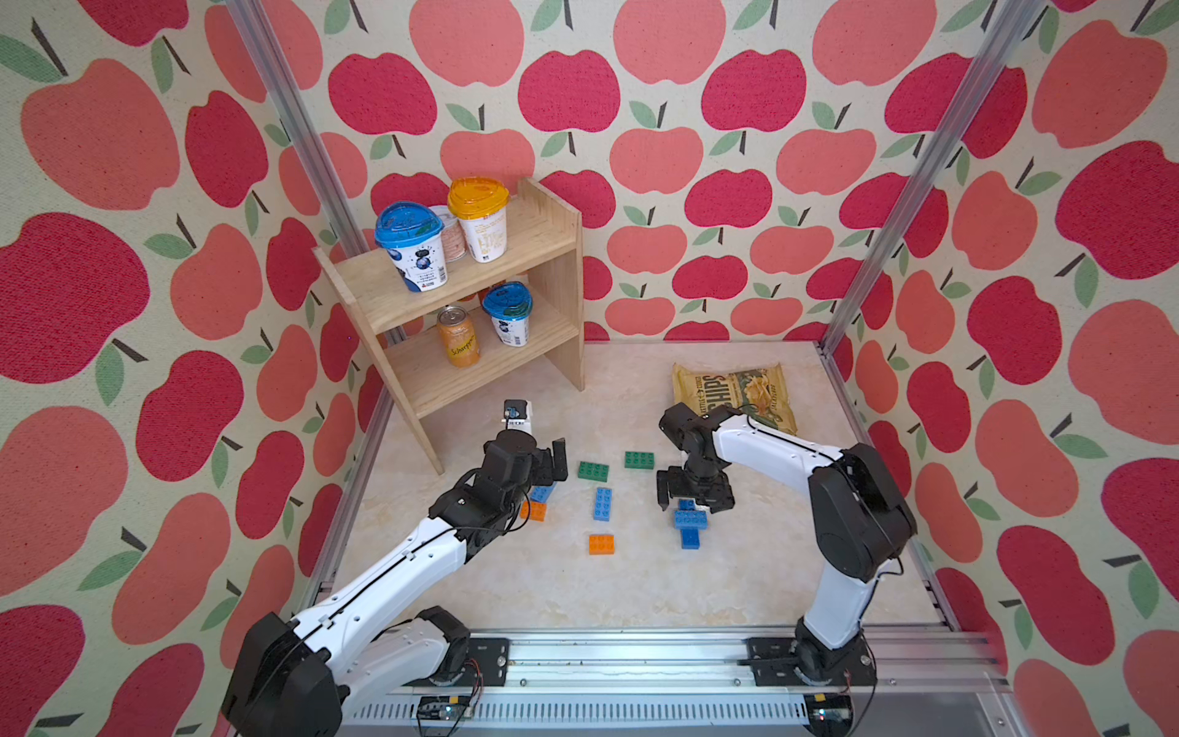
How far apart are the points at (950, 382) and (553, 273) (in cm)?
78.9
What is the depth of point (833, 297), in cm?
115.6
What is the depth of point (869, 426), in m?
1.101
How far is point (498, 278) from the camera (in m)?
0.744
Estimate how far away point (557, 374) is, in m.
1.170
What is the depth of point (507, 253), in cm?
77.6
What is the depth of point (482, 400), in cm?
111.3
